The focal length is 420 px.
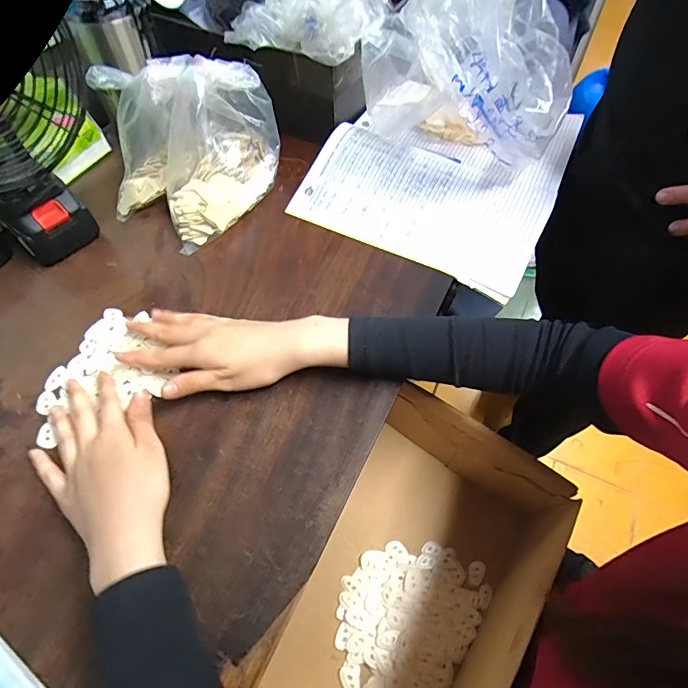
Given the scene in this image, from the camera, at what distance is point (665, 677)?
8.40 inches

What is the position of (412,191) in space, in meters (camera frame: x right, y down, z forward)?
(0.085, -0.190, 0.527)

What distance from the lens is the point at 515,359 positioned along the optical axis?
1.172ft

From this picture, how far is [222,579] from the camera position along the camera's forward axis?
0.317 m

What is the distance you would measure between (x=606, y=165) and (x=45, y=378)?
26.56 inches

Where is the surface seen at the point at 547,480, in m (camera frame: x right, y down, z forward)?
(0.206, 0.138, 0.430)

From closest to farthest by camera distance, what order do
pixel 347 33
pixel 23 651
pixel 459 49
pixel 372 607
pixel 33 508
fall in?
pixel 23 651 → pixel 33 508 → pixel 459 49 → pixel 372 607 → pixel 347 33

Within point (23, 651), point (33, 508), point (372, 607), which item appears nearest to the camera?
point (23, 651)

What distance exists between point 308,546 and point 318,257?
309mm

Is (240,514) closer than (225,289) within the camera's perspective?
Yes

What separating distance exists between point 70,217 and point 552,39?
61.2 cm

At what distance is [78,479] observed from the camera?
327mm

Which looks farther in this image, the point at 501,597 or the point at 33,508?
the point at 501,597

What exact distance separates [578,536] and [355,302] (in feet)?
3.218

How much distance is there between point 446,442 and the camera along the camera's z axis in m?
0.497

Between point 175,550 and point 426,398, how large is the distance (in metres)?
0.279

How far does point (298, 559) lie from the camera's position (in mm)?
325

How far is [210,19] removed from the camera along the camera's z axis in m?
0.614

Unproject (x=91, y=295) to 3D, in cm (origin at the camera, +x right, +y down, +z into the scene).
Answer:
(-27.9, -5.3, 47.0)

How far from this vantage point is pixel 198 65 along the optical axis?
451 mm

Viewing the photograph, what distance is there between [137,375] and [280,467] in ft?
0.548

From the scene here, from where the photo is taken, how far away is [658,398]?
0.272 metres

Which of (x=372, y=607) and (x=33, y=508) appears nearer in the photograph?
(x=33, y=508)
